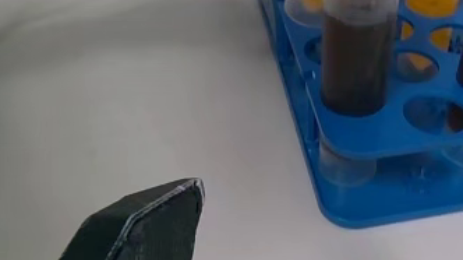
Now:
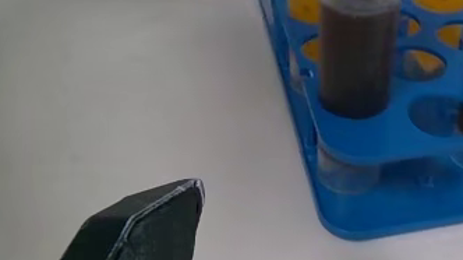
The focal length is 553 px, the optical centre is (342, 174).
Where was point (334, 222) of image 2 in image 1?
[334, 212]
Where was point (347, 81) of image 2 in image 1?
[348, 83]
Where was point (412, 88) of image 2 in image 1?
[406, 89]
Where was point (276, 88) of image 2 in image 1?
[277, 85]
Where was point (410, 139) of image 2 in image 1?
[405, 136]
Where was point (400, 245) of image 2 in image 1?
[395, 233]
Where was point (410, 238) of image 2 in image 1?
[404, 226]
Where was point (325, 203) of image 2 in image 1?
[325, 194]
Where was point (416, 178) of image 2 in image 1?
[409, 171]
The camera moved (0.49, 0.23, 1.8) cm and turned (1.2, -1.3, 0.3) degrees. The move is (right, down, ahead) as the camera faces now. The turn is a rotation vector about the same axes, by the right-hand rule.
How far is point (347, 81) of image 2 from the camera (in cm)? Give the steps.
Match in image 1: (348, 83)
Lens distortion: small
With the camera's turn undone = (348, 83) rotated by (-1.2, 1.3, -0.3) degrees = (360, 95)
Shift in y = 95 - 81 = 14 px
Pixels from centre = 95 - 174 = -79 px
Depth = (focal length × move down - pixels from centre × move ahead) / shift = (553 × 0.23 - (-79) × 1.8) / 14 = (127.19 - (-142.2)) / 14 = 269.39 / 14 = 19.2 cm
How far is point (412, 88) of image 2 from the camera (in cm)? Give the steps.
Match in image 1: (406, 89)
Lens distortion: small
With the camera's turn undone = (406, 89) rotated by (-1.2, 1.3, -0.3) degrees = (418, 100)
Shift in y = 100 - 88 = 12 px
Pixels from centre = 100 - 174 = -74 px
Depth = (focal length × move down - pixels from centre × move ahead) / shift = (553 × 0.23 - (-74) × 1.8) / 12 = (127.19 - (-133.2)) / 12 = 260.39 / 12 = 21.7 cm
